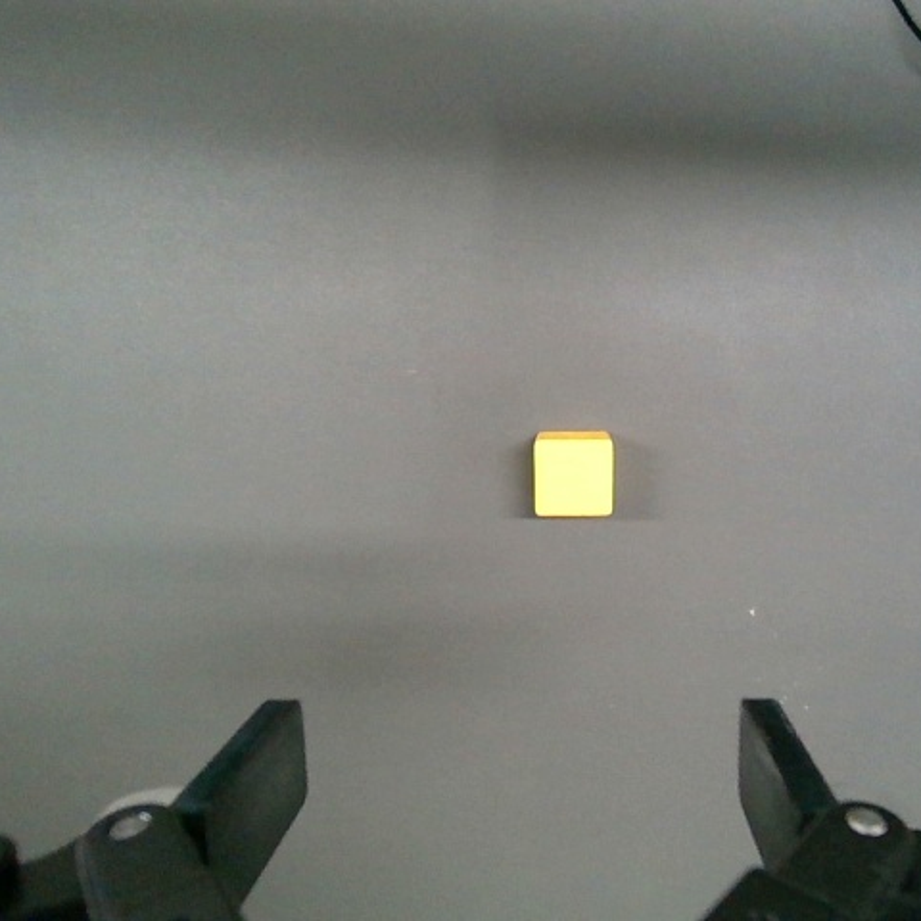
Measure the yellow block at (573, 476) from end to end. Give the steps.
Real span ≈ 5.4 cm
Edges: (573, 432), (573, 517)
Apparent span = 517 - 432 = 85 px
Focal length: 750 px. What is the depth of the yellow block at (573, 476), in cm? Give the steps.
Depth = focal length × real span / apparent span = 750 × 5.4 / 85 = 47.6 cm
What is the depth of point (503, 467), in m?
0.531
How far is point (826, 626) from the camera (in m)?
0.545
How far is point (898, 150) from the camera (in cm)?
50.2
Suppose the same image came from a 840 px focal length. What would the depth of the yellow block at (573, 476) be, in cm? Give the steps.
Depth = focal length × real span / apparent span = 840 × 5.4 / 85 = 53.4 cm
